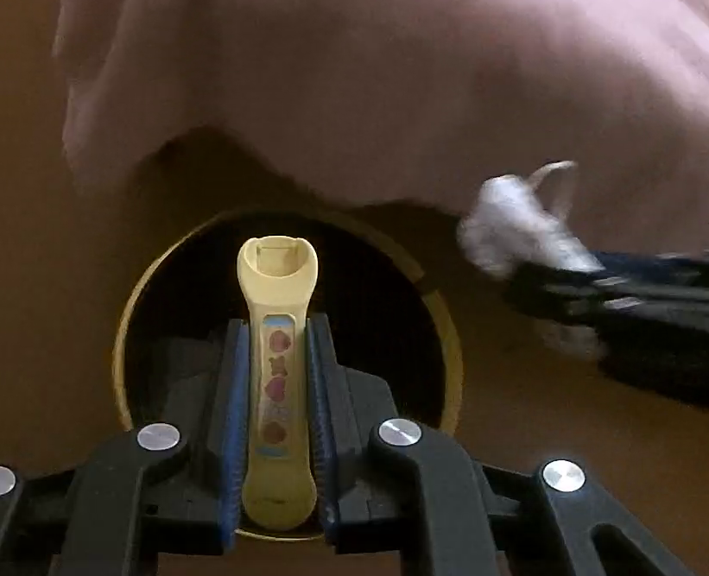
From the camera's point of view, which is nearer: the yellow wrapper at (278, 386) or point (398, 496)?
point (398, 496)
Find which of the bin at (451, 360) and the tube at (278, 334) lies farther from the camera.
bin
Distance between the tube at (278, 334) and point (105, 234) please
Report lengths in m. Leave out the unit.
0.525
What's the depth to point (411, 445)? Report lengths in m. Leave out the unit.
0.081
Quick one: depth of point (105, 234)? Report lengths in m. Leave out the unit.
0.570
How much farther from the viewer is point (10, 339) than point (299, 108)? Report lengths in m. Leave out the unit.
0.148
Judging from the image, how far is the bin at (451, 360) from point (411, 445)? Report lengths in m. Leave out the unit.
0.327
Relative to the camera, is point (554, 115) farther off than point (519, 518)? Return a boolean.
true
